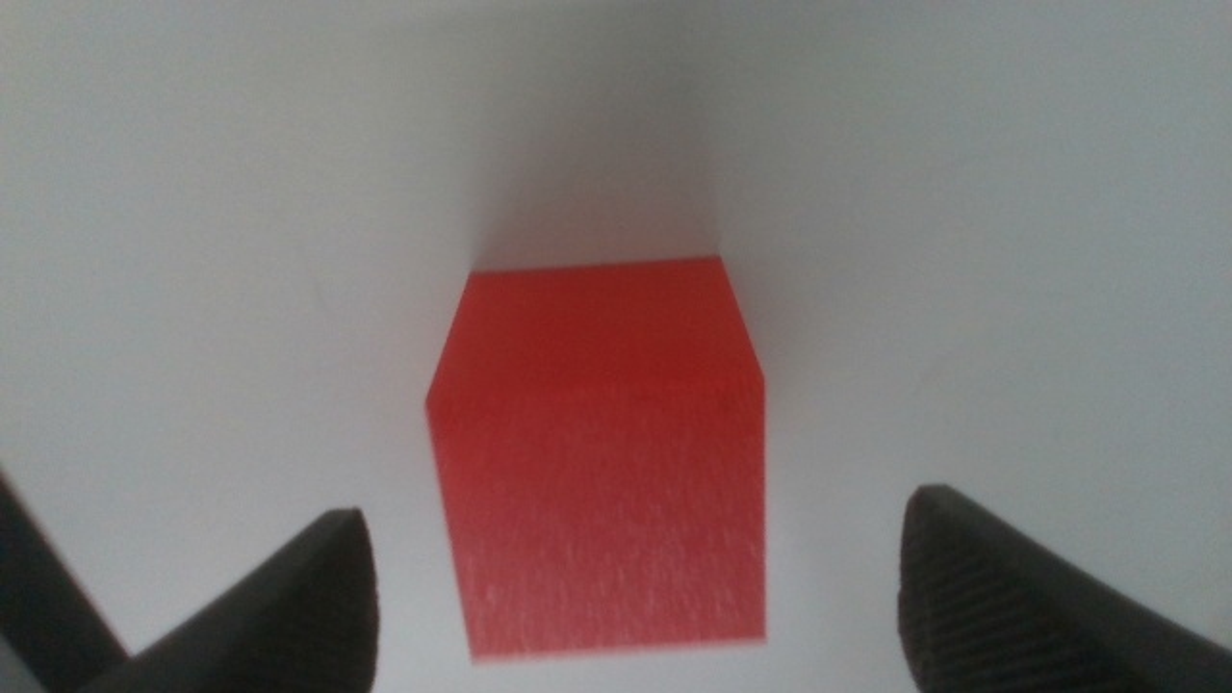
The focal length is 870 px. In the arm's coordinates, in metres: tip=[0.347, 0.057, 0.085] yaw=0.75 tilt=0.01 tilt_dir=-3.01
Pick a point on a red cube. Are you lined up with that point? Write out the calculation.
Red cube: at (601, 459)
Where the gripper would land: (651, 523)
Error right in the picture ≈ -0.007 m
Error up in the picture ≈ 0.011 m
Picture right, in the arm's axes = (cos(yaw), sin(yaw)) = (cos(0.75), sin(0.75)) = (0.732, 0.682)
Picture up, in the arm's axes = (-sin(yaw), cos(yaw)) = (-0.682, 0.732)
Move = error right × picture right + error up × picture up = -0.007 × (0.732, 0.682) + 0.011 × (-0.682, 0.732) = (-0.013, 0.003) m
Target = tip + move = (0.347, 0.057) + (-0.013, 0.003) = (0.334, 0.060) m
Length of the move = √((-0.013)² + 0.003²) = 0.013 m
Lined up (within 0.02 m)? 0.013 < 0.02, so yes
